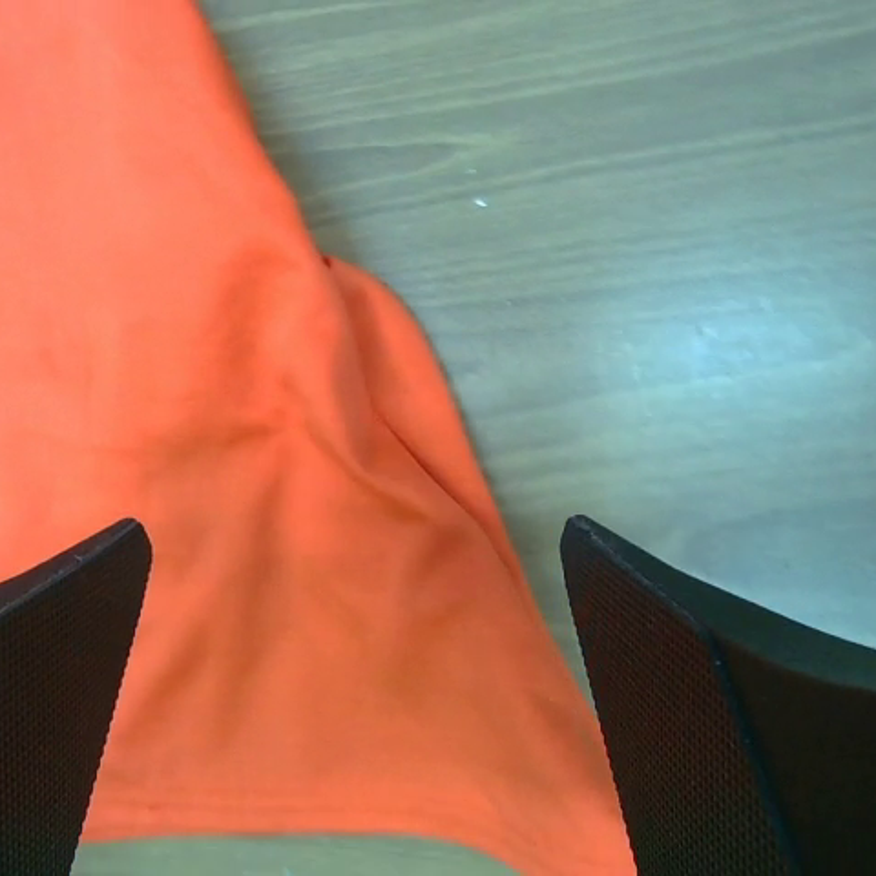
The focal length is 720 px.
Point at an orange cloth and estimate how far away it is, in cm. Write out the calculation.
Location: (75, 320)
Edge pixels: (211, 35), (211, 831)
Apparent size = 831 − 35 = 796 px
Actual size ≈ 27.7 cm
Depth = focal length × actual size ÷ apparent size = 720 × 27.7 ÷ 796 = 25.1 cm
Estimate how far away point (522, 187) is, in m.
0.232
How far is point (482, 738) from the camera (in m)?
0.240
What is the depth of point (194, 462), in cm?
24.5
